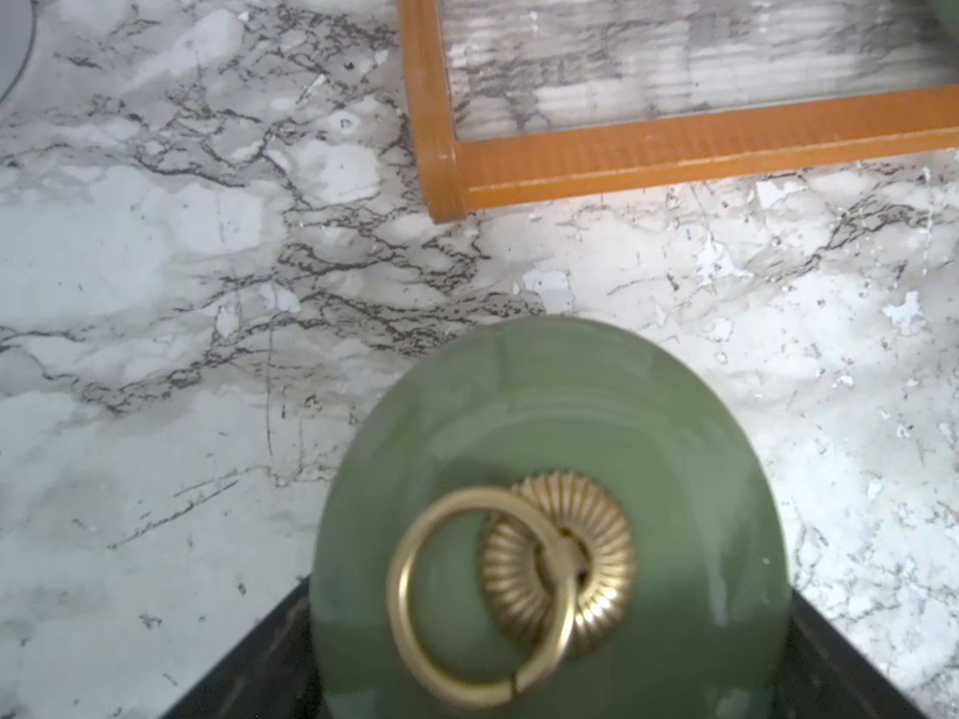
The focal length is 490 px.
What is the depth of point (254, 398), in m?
0.154
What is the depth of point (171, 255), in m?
0.161
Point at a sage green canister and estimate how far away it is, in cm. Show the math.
Location: (625, 583)
Opposite edges: (320, 527), (780, 527)
Apparent size = 780 - 320 = 460 px
Real size ≈ 6.7 cm
Depth = focal length × real size / apparent size = 490 × 6.7 / 460 = 7.1 cm
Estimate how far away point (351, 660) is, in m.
0.063
